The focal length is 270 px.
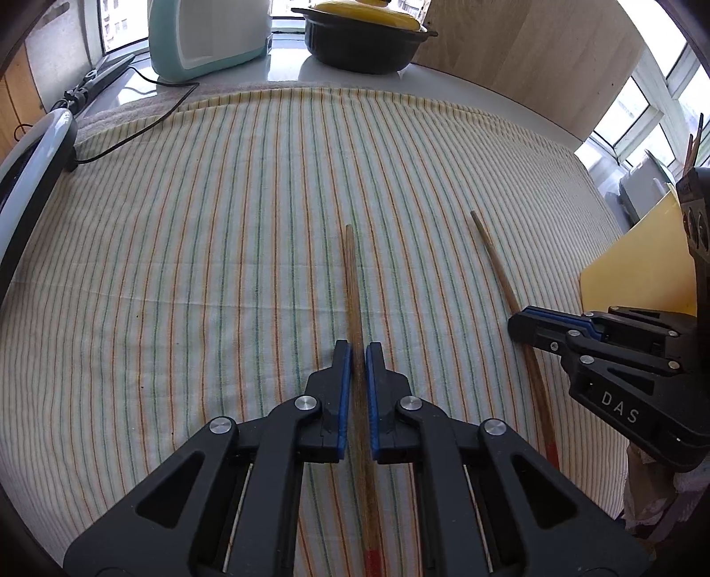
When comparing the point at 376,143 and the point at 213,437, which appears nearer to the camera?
the point at 213,437

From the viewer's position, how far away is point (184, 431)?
0.09m

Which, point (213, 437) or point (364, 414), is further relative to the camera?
point (364, 414)

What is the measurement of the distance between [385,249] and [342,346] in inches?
2.63

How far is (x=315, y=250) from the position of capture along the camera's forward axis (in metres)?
0.15

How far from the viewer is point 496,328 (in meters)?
0.15

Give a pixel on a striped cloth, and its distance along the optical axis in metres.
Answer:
(213, 231), 0.137 metres

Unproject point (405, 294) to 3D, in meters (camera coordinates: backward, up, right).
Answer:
(-0.148, -0.008, 0.027)

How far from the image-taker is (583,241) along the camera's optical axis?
22.6 centimetres

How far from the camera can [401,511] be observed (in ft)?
0.32

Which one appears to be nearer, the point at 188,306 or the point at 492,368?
the point at 188,306

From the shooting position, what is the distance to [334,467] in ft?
0.34

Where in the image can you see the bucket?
(639, 275)

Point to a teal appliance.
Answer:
(208, 35)

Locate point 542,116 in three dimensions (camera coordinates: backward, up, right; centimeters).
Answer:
(-41.8, 36.3, 41.5)

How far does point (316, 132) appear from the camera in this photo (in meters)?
0.19

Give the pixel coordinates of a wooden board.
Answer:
(532, 58)

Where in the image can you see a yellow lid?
(368, 13)

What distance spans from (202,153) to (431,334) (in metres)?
0.19

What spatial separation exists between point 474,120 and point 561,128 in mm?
431

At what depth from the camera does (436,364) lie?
0.443 feet

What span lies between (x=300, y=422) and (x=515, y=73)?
0.60 m
